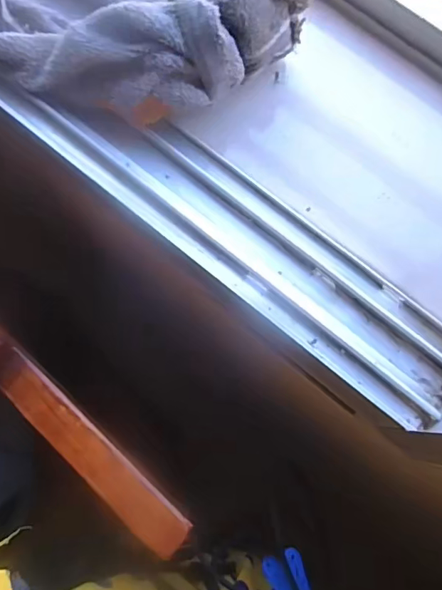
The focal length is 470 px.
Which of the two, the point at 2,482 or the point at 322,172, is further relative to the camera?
the point at 2,482

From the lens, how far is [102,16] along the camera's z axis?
293mm

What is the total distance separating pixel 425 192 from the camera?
525 millimetres

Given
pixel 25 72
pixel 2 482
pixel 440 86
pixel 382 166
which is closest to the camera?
pixel 25 72

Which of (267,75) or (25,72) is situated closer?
(25,72)

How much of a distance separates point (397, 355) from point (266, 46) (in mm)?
221

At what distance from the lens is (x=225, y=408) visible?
0.696 meters

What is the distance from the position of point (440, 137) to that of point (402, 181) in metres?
0.078

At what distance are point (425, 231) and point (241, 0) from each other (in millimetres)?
359

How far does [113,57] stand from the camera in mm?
297

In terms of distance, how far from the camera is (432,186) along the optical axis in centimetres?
51.4

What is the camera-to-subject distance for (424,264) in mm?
596

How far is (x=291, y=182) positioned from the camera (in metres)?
0.609

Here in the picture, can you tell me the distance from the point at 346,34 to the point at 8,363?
380 mm

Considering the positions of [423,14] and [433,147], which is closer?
[423,14]

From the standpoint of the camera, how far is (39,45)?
1.034 feet

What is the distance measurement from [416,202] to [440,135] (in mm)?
94

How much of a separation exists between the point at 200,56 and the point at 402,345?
0.730 feet

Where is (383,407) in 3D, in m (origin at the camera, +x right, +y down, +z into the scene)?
(0.096, 0.068, 0.284)

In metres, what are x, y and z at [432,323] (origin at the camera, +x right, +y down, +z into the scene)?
(0.141, 0.020, 0.329)

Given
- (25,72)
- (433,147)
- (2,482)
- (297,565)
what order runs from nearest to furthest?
(25,72) < (297,565) < (433,147) < (2,482)

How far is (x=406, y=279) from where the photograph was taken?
622 millimetres

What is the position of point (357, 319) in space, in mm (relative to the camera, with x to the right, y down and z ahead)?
(91, 18, 324)
